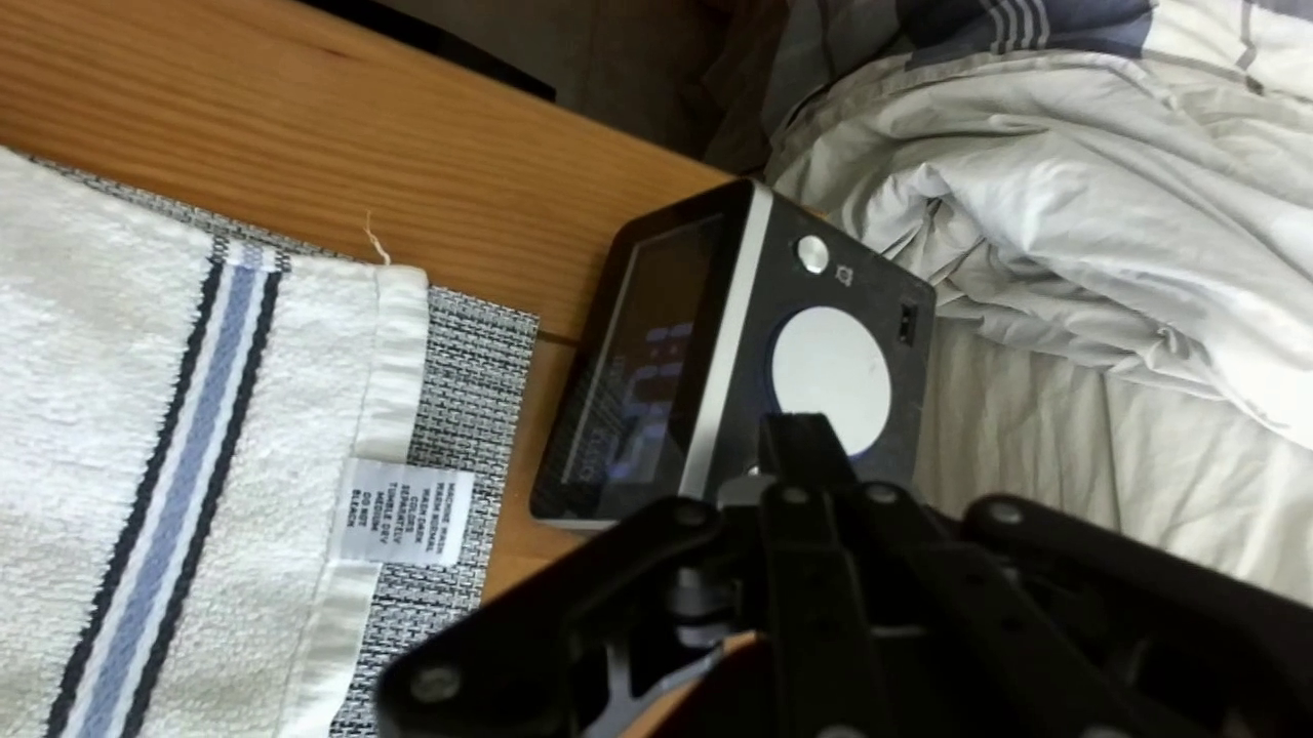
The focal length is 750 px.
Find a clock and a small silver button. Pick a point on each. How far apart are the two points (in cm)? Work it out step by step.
Clock: pixel (742, 394), depth ≈ 18.2 cm
Small silver button: pixel (813, 254), depth ≈ 20.1 cm
Gap across the image ≈ 4.2 cm
Depth gap = 20.1 - 18.2 = 1.9 cm
Straight-line distance = √(gap across the image² + depth gap²) = √(4.2² + 1.9²) = 4.6 cm
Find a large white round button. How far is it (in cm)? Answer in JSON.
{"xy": [836, 360], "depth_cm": 19.5}
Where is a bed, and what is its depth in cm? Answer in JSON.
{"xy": [1077, 226], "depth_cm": 42.5}
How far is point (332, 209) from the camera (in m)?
0.21
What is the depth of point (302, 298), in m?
0.20
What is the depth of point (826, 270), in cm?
20.3
